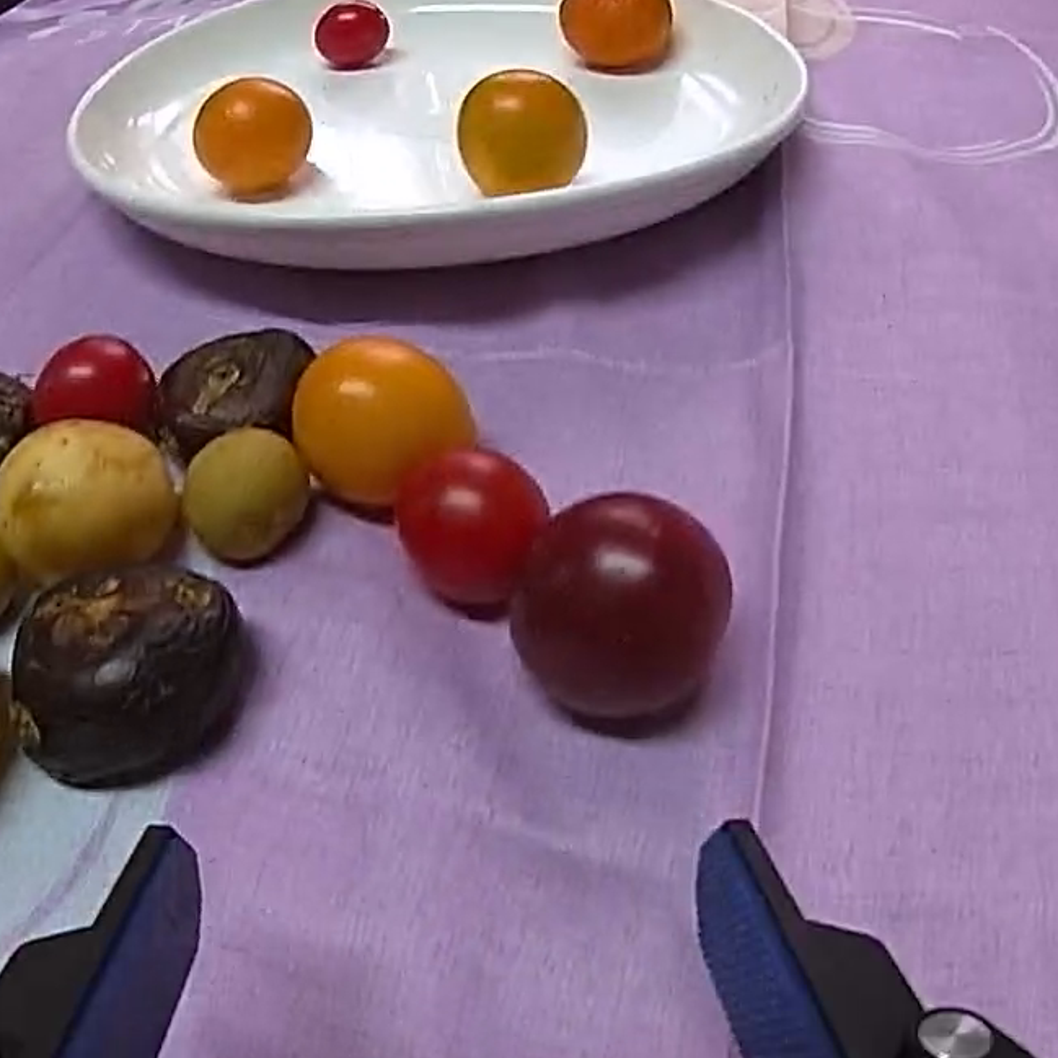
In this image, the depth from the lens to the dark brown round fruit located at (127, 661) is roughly 16.6 cm.
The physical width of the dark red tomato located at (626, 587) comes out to 3.4 cm.
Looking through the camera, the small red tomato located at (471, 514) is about 18.5 cm away.
